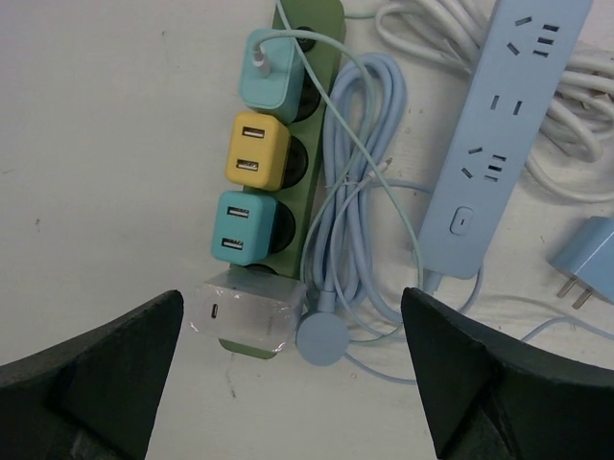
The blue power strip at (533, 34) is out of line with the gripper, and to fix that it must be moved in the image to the left.
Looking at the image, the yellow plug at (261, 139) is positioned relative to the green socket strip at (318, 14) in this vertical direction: down.
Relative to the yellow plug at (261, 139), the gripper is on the right.
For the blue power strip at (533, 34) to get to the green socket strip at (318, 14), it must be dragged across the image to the left.
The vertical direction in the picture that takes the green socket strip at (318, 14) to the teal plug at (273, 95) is down.
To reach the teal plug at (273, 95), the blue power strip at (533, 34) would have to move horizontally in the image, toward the left.
